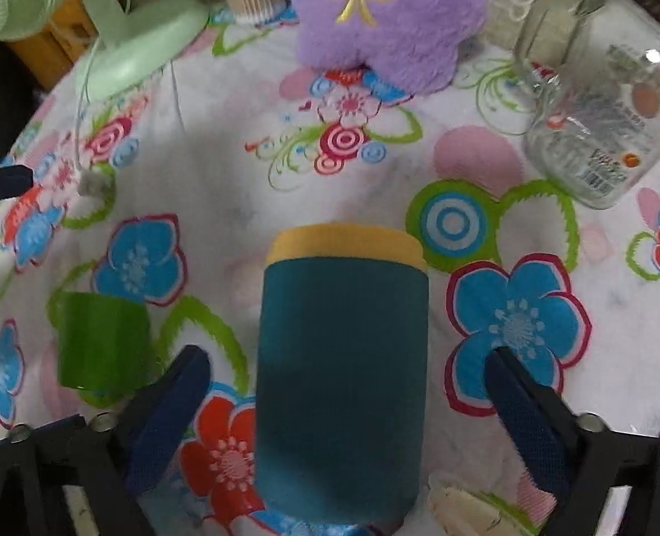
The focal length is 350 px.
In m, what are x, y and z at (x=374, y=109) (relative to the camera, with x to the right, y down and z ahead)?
(0.028, -0.103, 0.207)

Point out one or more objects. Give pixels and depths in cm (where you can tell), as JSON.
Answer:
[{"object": "flowered tablecloth", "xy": [248, 172], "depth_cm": 20.1}, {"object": "white cup", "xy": [478, 526]}, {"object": "glass jar", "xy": [614, 94]}, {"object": "teal cup", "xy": [342, 376], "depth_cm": 10.6}]

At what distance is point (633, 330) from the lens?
0.461 feet

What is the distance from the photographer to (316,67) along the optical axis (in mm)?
221

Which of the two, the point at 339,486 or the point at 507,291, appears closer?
the point at 339,486

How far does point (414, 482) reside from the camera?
10.6 centimetres

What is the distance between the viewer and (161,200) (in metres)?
0.203

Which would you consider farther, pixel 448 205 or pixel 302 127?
pixel 302 127

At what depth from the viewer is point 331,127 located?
0.206 meters

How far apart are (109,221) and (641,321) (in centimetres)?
34.8

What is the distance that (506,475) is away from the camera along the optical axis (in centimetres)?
12.9

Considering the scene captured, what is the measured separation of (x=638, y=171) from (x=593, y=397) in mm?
120

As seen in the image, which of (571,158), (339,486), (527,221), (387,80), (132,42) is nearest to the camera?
(339,486)

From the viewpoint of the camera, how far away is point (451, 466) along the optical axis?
0.135 meters

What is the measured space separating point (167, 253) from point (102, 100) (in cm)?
21.3

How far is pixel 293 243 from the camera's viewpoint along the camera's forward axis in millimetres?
124

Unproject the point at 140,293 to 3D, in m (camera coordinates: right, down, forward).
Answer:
(-0.112, 0.016, 0.182)

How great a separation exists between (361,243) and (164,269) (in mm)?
127
